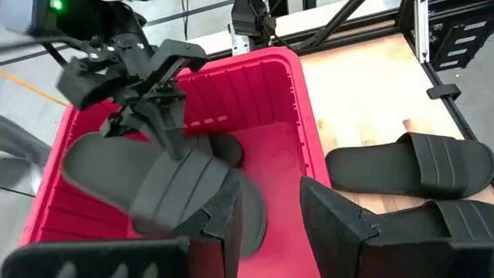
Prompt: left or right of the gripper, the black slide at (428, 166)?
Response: right

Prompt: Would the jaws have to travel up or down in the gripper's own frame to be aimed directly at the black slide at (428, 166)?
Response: down

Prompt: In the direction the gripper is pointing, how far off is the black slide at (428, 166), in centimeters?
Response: about 28.0 cm

